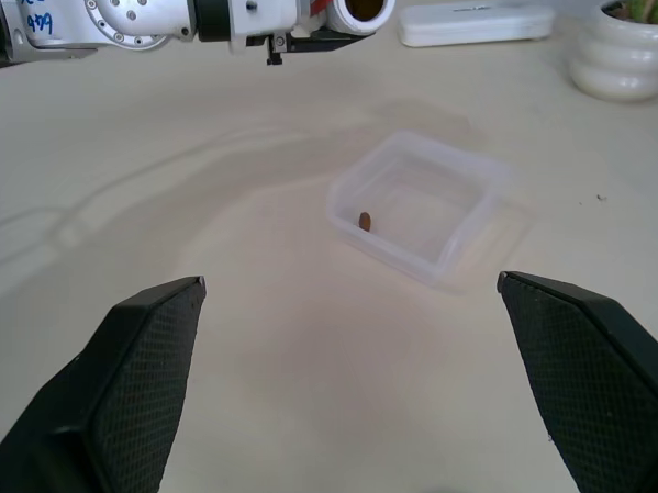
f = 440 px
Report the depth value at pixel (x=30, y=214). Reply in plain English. The camera is 397 mm from pixel (x=30, y=214).
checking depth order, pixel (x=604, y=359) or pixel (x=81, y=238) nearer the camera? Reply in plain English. Closer: pixel (x=604, y=359)
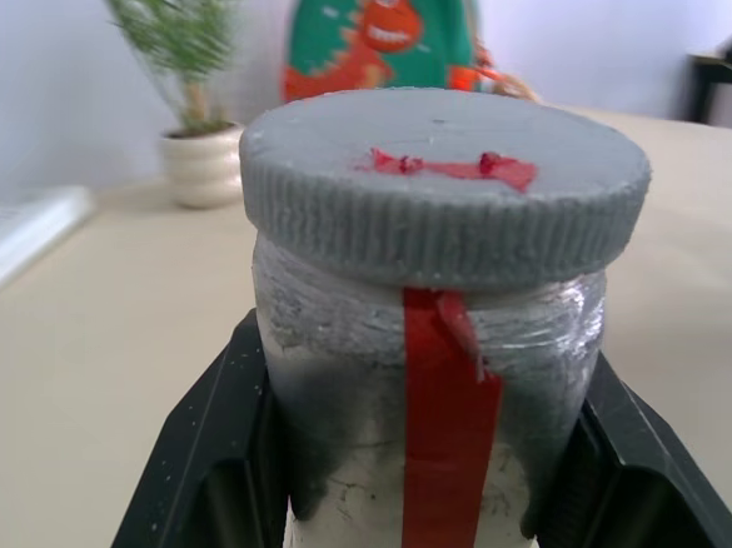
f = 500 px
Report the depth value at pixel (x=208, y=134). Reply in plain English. The camera is 533 mm from pixel (x=208, y=134).
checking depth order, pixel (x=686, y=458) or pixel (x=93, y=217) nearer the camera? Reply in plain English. Closer: pixel (x=686, y=458)
